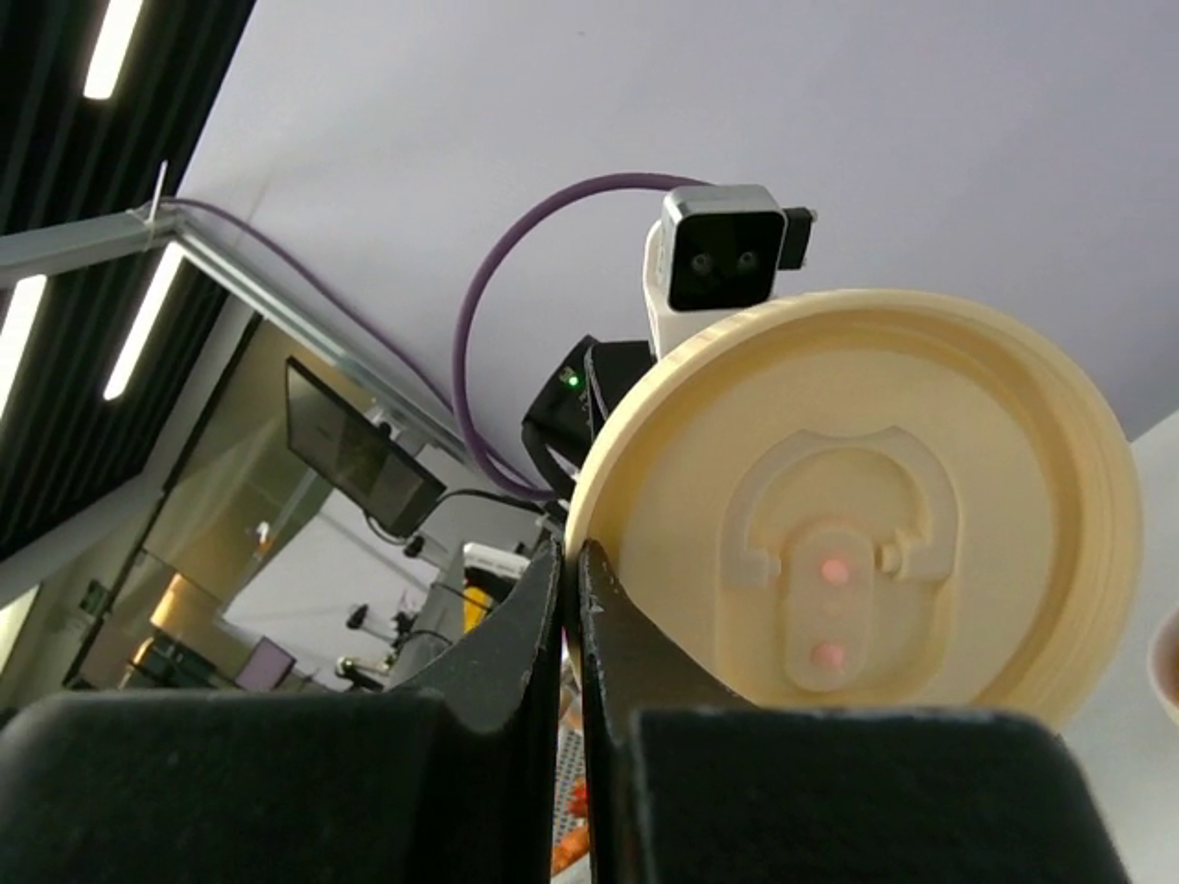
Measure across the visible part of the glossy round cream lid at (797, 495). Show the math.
Real size ~ 11.5 cm
Endpoints: (578, 483), (1139, 516)
Size in the image = sqrt((1139 - 578)**2 + (516 - 483)**2) = 562 px
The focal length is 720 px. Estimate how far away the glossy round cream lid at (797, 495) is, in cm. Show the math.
Distance = focal length * real size / size in the image = 720 * 11.5 / 562 = 14.7 cm
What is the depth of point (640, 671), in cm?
8.1
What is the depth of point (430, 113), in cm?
72.1
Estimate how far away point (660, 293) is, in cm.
27.6
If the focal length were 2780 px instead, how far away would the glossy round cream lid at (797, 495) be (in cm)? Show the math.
Distance = focal length * real size / size in the image = 2780 * 11.5 / 562 = 56.9 cm
